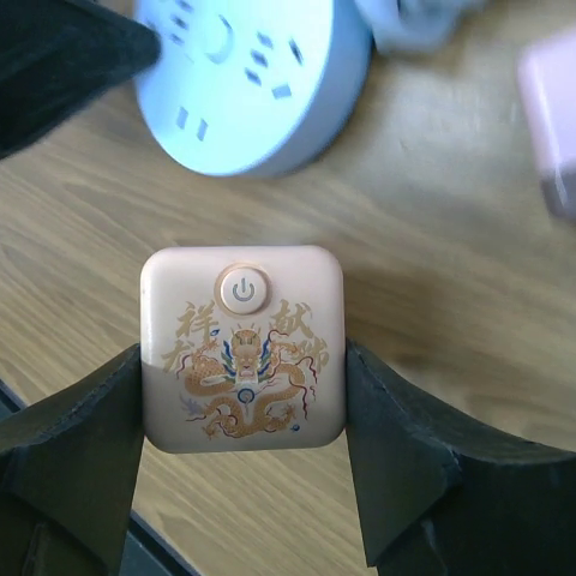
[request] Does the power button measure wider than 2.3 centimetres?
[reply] No
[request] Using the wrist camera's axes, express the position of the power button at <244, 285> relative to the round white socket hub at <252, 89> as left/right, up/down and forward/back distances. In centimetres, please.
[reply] 0.1 to the left, then 7.1 down, then 4.4 back
